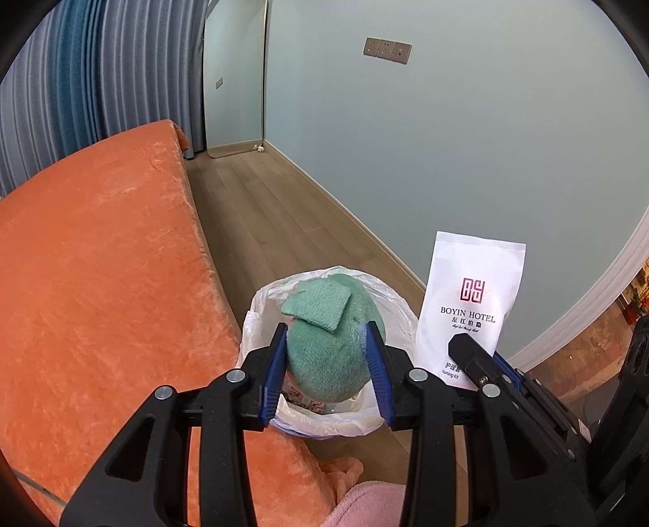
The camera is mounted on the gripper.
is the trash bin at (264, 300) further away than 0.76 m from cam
no
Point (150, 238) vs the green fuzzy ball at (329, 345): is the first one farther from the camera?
yes
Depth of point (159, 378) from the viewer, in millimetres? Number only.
262
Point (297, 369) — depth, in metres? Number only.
0.105
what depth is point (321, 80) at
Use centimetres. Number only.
110.1
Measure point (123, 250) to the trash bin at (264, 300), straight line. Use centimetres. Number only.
35.7
